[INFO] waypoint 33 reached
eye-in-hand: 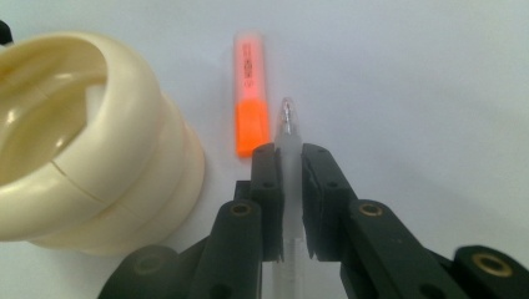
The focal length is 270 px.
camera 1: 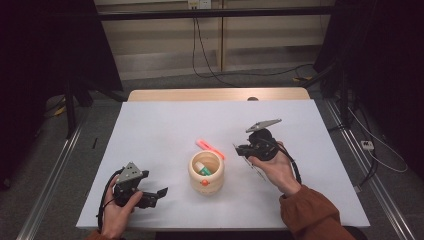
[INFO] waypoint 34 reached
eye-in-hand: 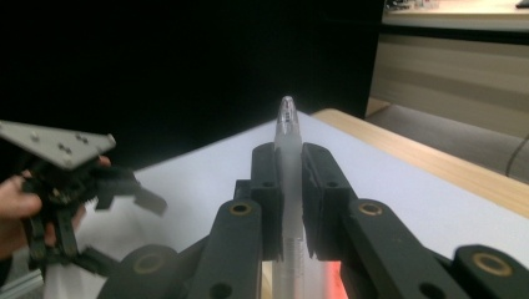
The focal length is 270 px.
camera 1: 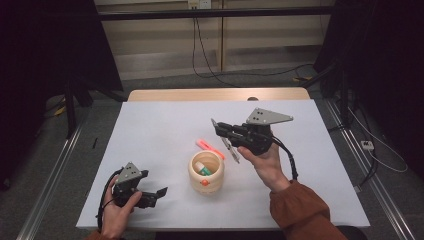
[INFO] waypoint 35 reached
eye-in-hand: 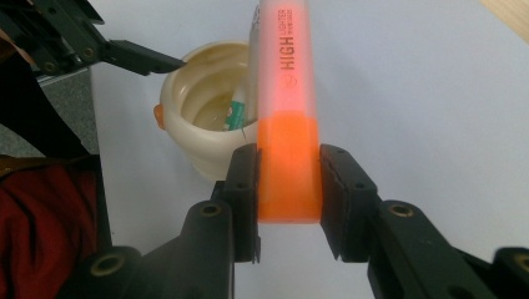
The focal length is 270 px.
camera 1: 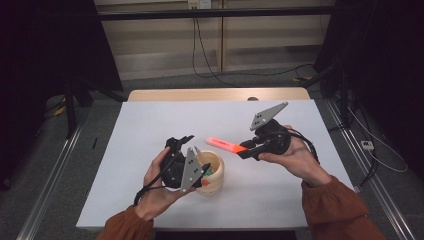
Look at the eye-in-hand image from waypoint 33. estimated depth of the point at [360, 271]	6.2 cm.
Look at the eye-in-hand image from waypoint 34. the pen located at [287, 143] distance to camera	9.2 cm.
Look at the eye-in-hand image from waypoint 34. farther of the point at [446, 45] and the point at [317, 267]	The point at [446, 45].
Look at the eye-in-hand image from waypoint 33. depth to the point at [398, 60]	21.9 cm.
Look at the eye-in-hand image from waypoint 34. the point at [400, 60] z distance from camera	151.5 cm.
